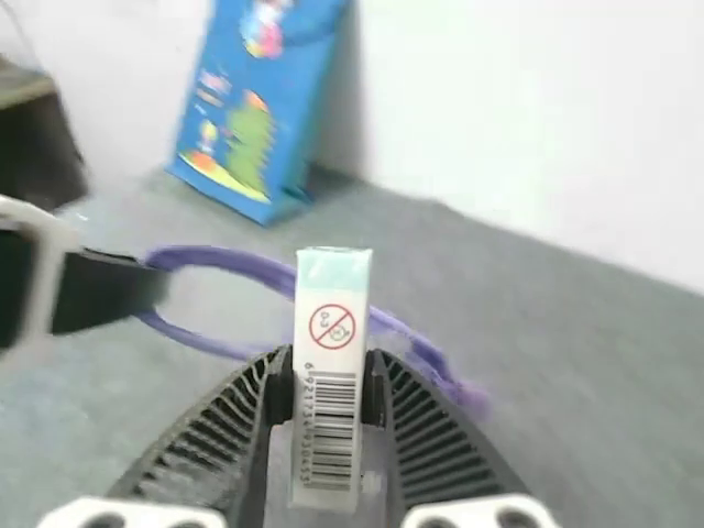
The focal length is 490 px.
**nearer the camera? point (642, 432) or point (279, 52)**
Point (642, 432)

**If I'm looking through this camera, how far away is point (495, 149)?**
~50.1 centimeters

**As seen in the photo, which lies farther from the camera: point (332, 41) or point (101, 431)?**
Point (332, 41)

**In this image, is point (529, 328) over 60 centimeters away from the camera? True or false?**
False

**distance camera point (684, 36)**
~36.0 centimeters

